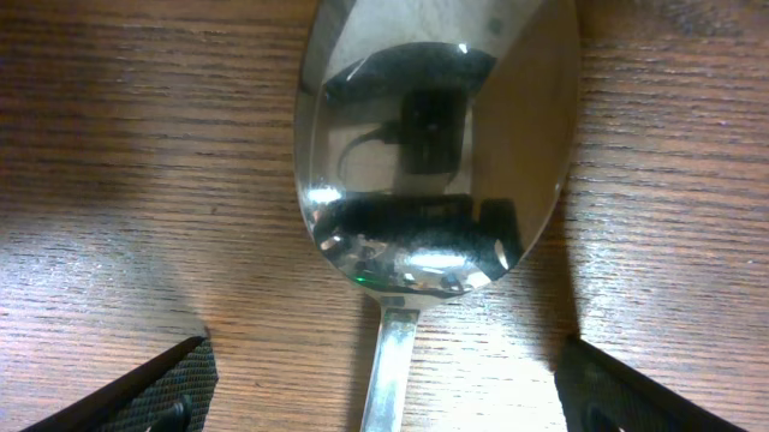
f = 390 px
[request] Required end-effector translation to the spoon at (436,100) in cm?
[reply] 0.9 right, 6.2 up and 0.8 back
